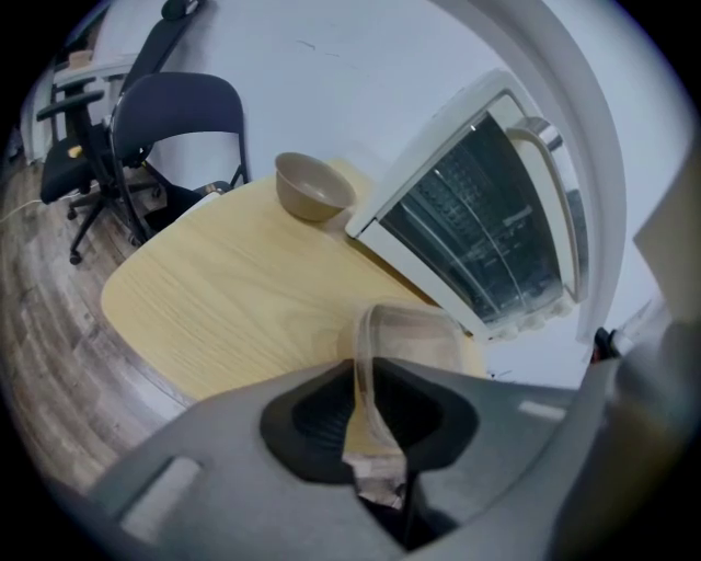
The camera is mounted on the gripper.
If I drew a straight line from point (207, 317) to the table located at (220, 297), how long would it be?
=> It comes to 2.0 centimeters.
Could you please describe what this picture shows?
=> A gripper holds a clear plastic container over a light wooden table with a bowl and a white toaster oven-like appliance, with dark chairs and a wood-look floor in the background.
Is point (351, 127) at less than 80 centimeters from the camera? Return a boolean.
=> true
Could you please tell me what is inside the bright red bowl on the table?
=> The bowl is actually beige or tan, and it looks empty.
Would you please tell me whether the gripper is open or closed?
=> The gripper appears to be closed on the edge of a clear plastic container.
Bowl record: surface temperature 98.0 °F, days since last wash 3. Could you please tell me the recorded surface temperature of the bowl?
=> The recorded surface temperature of the bowl is 98.0 °F.
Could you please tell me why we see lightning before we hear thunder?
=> We see lightning first because light travels much faster than sound.
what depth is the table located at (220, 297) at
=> The table located at (220, 297) sits about 11.7 centimeters away.
